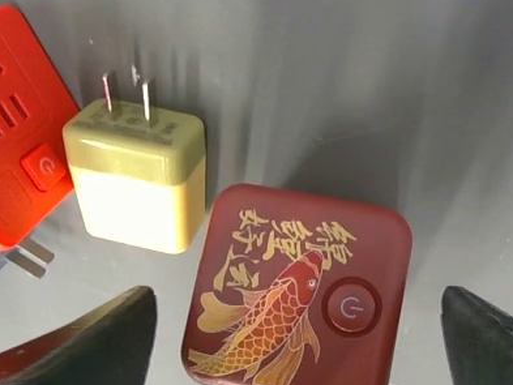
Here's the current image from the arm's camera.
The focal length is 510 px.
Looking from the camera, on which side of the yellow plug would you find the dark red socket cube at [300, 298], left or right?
Right
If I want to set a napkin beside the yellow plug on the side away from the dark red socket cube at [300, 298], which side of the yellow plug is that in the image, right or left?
Left
